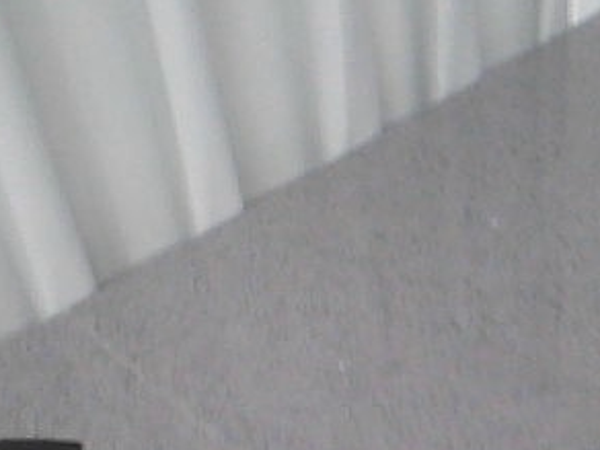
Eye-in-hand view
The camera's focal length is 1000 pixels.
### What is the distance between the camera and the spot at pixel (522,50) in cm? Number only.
95

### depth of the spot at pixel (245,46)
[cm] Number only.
75

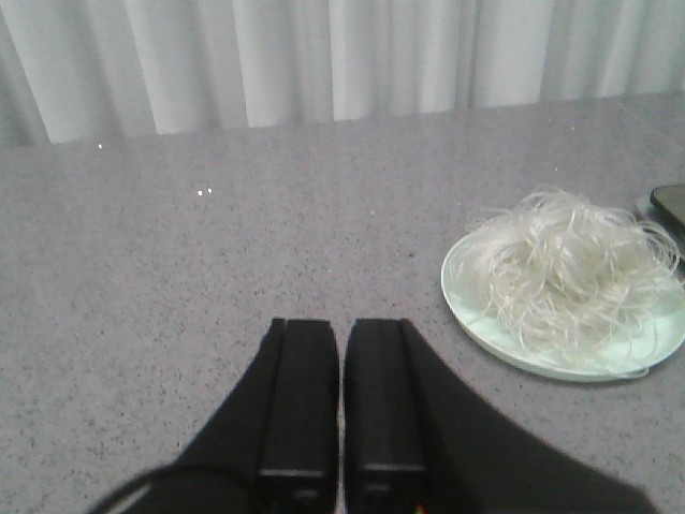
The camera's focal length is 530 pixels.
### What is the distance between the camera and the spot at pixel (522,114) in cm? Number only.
74

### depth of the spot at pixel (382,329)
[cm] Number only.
11

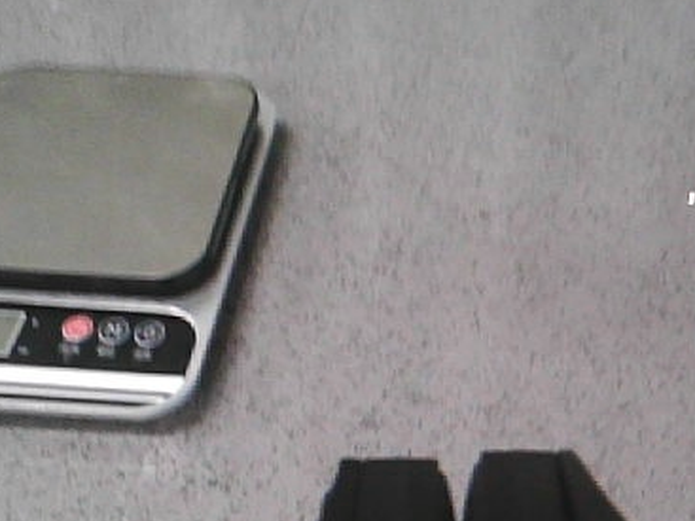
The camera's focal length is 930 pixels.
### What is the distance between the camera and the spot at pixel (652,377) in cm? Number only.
38

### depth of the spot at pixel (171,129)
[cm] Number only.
45

